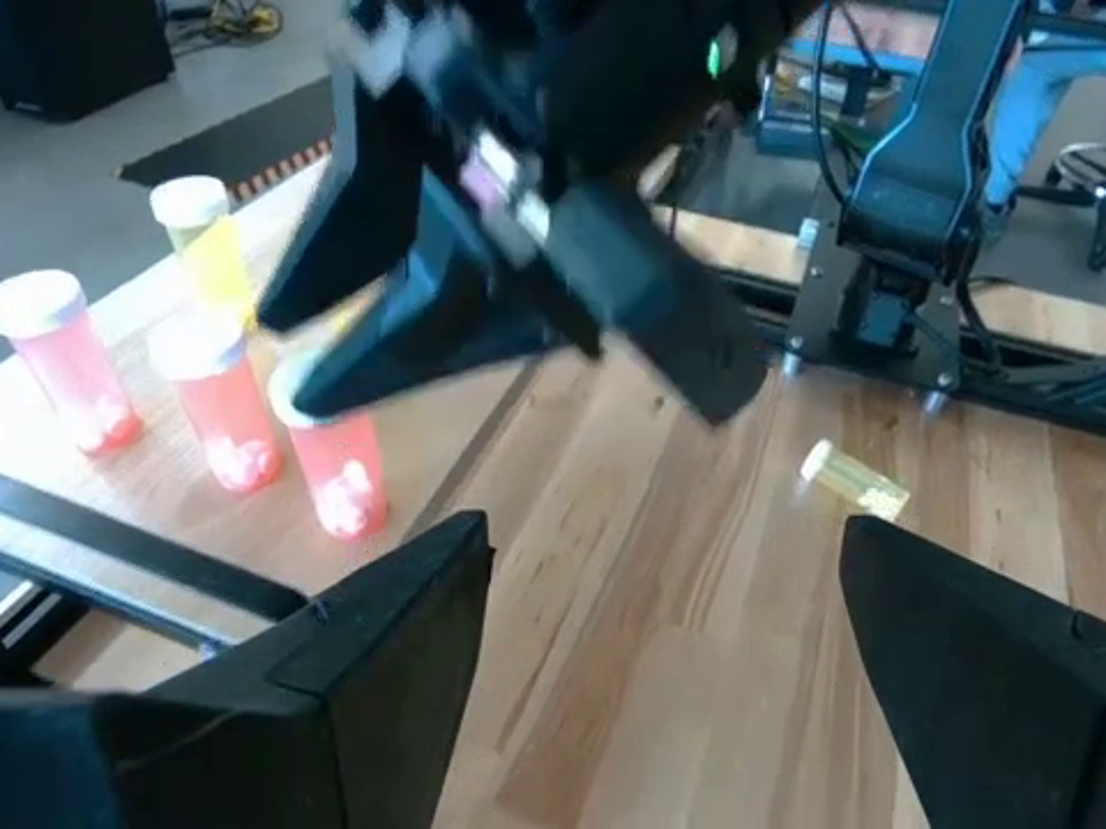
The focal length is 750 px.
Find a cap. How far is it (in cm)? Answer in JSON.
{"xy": [197, 341], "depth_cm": 22.4}
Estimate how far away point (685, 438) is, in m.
0.50
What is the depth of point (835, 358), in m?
0.55
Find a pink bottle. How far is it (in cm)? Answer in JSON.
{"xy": [38, 314], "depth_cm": 23.5}
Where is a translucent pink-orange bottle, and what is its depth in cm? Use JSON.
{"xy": [349, 519], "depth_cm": 24.5}
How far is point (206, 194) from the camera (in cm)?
29.0
